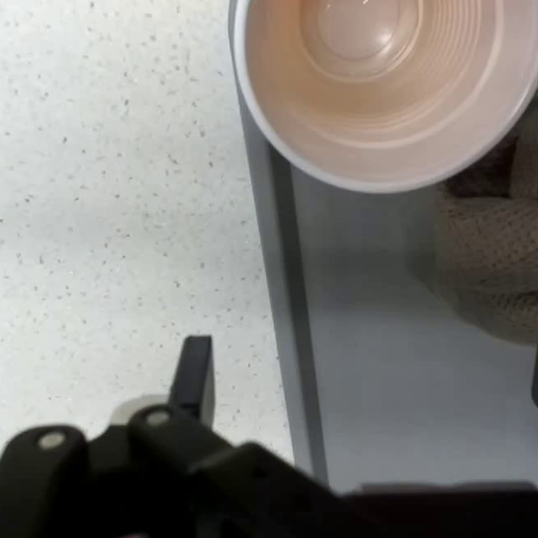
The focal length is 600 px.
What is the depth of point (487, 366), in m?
0.376
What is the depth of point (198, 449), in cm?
10.2
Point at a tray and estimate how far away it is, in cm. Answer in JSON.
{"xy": [380, 394], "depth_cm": 38.9}
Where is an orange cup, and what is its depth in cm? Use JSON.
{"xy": [388, 107], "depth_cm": 25.5}
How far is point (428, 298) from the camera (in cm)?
35.4
